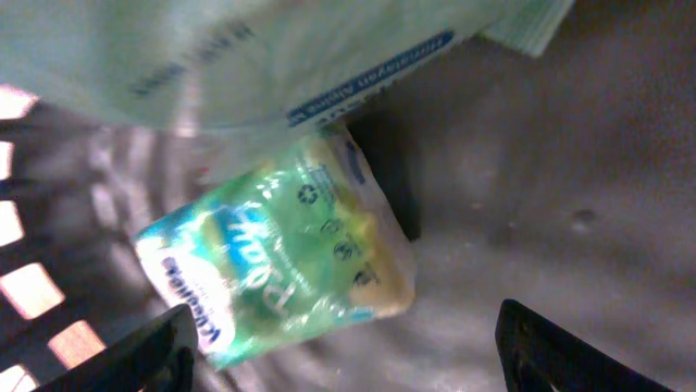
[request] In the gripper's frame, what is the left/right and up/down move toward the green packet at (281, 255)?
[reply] Needs 2 cm left and 2 cm up to point at the green packet at (281, 255).
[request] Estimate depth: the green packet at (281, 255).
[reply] About 9 cm.
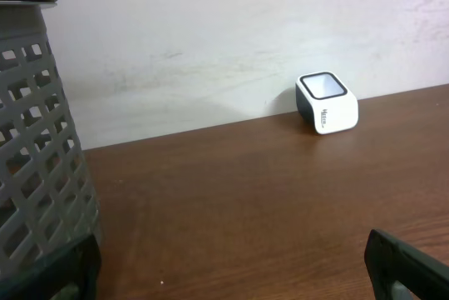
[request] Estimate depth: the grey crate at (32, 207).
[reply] About 22 cm.
